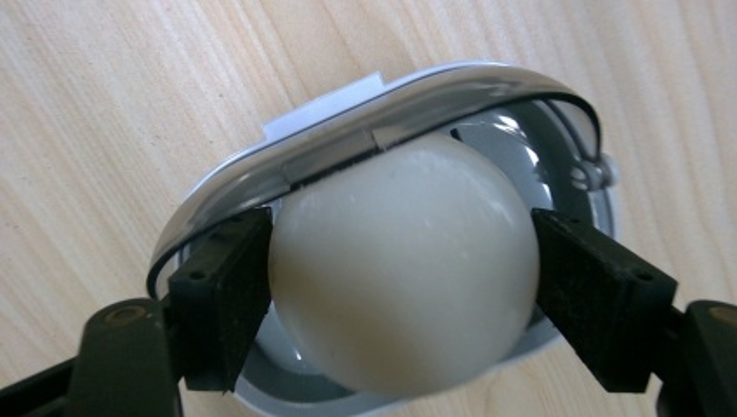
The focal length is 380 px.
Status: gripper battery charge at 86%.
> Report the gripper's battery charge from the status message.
86%
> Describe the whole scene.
A black two-jaw gripper holds a smooth, rounded, pale object above an open container. The container has a clear, smoky-tinted lid that is standing open, and it rests on a light surface with wood grain.
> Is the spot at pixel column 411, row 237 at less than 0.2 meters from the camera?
Yep.
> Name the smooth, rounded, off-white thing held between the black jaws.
A ball-like object
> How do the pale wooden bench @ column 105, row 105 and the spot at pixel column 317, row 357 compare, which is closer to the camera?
The spot at pixel column 317, row 357.
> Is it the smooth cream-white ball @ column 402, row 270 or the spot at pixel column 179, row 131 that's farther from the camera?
The spot at pixel column 179, row 131.
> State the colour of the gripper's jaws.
The gripper's jaws are black.
